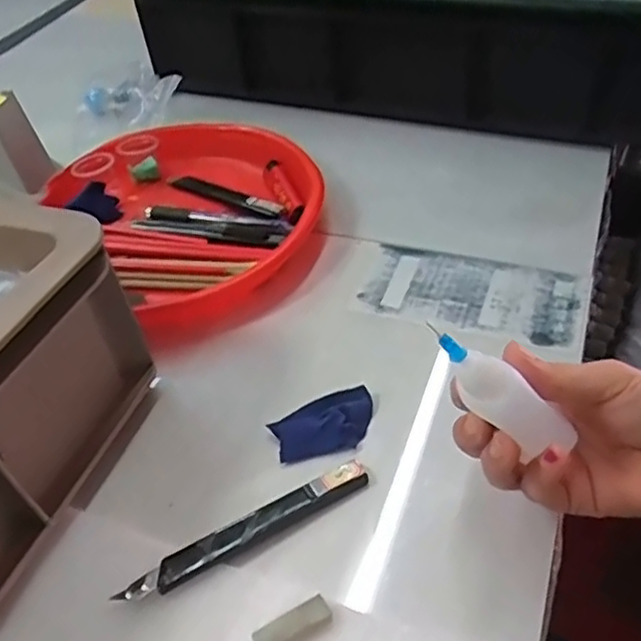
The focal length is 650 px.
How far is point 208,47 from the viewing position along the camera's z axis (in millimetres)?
685

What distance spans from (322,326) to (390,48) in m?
0.353

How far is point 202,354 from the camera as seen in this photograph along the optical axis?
0.443 meters

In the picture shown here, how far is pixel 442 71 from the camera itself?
2.121 ft

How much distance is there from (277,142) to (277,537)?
0.361m

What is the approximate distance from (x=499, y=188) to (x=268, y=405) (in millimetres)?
275

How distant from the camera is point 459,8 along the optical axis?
583mm

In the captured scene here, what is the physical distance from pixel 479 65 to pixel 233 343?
367 mm

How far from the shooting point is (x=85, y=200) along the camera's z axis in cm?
55.1

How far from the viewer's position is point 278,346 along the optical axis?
44.8 centimetres

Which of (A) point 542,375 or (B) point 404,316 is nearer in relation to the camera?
(A) point 542,375

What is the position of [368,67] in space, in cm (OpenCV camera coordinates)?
(5.0, -26.5, 68.3)

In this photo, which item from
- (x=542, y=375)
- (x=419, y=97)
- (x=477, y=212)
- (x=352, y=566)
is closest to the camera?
(x=542, y=375)

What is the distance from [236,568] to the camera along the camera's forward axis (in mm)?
330

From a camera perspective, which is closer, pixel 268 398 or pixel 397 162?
pixel 268 398

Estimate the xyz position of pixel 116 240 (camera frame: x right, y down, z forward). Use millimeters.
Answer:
(-165, -65, 527)

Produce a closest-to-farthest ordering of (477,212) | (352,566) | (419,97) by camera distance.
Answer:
(352,566) < (477,212) < (419,97)

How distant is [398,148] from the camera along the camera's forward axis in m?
0.595

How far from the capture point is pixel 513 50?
567 mm

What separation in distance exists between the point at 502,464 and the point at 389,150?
1.264 feet

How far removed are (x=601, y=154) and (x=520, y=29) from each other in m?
0.126

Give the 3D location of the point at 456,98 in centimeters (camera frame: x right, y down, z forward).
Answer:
(13.8, -22.4, 65.6)

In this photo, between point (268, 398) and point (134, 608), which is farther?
point (268, 398)
